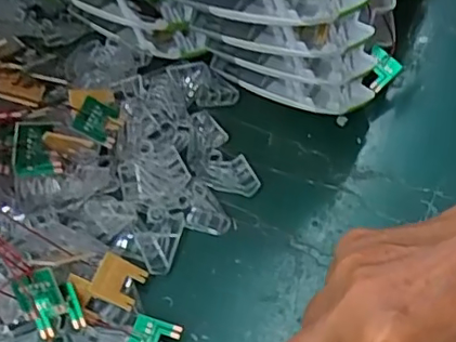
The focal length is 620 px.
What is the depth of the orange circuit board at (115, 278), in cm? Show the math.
Endpoints: (90, 280), (135, 302)
True size ≈ 2.8 cm
Size in the image = √((135 - 90)² + (302 - 280)²) = 50 px
Distance = focal length · true size / size in the image = 620 · 2.8 / 50 = 34.7 cm
